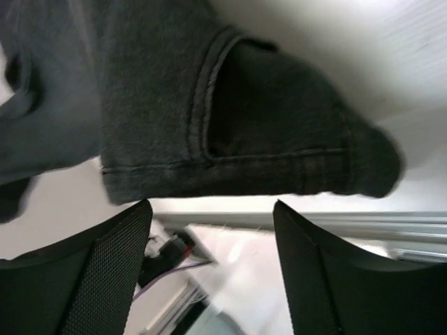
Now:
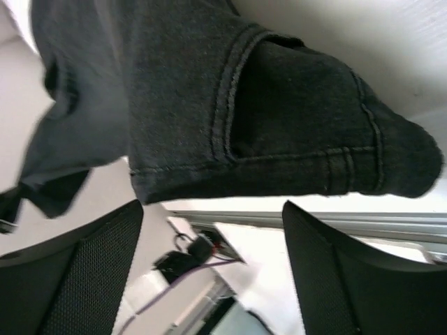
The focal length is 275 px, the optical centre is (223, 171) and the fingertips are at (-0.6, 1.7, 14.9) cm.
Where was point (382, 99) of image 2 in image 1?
[352, 104]
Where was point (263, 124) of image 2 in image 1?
[240, 124]
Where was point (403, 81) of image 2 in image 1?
[371, 88]
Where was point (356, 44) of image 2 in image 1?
[329, 51]
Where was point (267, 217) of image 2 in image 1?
[241, 218]
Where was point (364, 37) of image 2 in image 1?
[336, 45]
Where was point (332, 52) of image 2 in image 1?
[307, 58]
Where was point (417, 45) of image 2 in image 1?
[384, 54]
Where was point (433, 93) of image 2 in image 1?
[398, 100]
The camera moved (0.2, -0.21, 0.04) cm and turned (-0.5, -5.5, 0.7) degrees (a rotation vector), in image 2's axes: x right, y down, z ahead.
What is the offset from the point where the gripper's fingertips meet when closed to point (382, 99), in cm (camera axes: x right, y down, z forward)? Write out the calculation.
In image 1: (352, 104)
Lens distortion: small
With the camera's turn undone = (352, 104) rotated by (0.5, 5.5, -0.7) degrees = (385, 96)
Shift in x = 385 - 382 = 3 px, too small to triangulate
Depth by eye ≈ 16.6 cm
Right of the camera = (x - centre x) * depth / focal length = (382 - 223) * 16.6 / 275 = 9.6 cm
Down from the camera = (y - centre y) * depth / focal length = (99 - 171) * 16.6 / 275 = -4.3 cm
Offset = (right, down, depth) - fingertips = (9.6, -4.3, 16.6) - (-0.6, 1.7, 14.9) = (10.2, -6.0, 1.7) cm
Between the fingers? no
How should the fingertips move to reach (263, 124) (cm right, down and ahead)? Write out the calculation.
In image 1: (240, 124)
Lens distortion: small
With the camera's turn undone = (240, 124) rotated by (0.5, 5.5, -0.7) degrees = (266, 121)
Shift in x = 266 - 263 = 3 px, too small to triangulate
Depth by eye ≈ 11.7 cm
Right of the camera = (x - centre x) * depth / focal length = (263 - 223) * 11.7 / 275 = 1.7 cm
Down from the camera = (y - centre y) * depth / focal length = (124 - 171) * 11.7 / 275 = -2.0 cm
Offset = (right, down, depth) - fingertips = (1.7, -2.0, 11.7) - (-0.6, 1.7, 14.9) = (2.3, -3.7, -3.2) cm
Between the fingers? no
